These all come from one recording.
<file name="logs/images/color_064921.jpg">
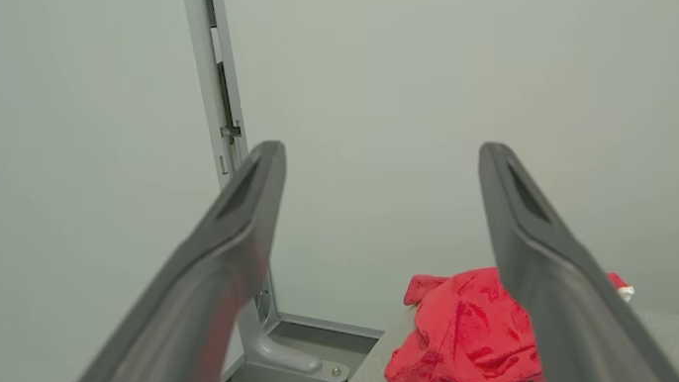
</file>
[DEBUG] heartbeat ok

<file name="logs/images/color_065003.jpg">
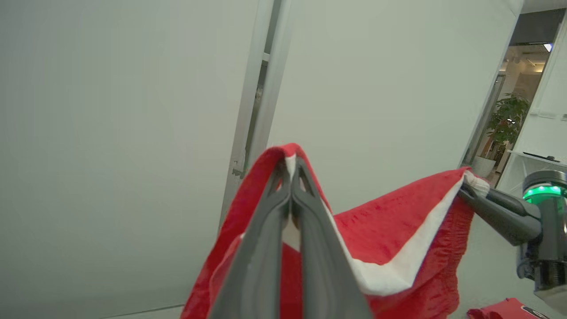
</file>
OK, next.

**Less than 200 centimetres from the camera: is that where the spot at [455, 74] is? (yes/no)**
yes

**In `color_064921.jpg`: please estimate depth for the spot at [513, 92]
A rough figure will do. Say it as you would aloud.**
sixty-nine centimetres

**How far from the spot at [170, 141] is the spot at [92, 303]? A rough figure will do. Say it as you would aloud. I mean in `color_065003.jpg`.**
forty-three centimetres

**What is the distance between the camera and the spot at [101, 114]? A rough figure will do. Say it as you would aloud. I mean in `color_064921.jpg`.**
sixty-eight centimetres

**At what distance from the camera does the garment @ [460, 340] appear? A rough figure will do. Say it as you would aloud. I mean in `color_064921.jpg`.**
forty-four centimetres

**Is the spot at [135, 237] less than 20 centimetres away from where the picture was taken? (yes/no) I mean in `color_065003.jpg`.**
no

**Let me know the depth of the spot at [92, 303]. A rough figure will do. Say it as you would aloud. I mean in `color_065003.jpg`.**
forty-seven centimetres

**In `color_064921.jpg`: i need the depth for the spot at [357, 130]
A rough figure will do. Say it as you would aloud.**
eighty-two centimetres

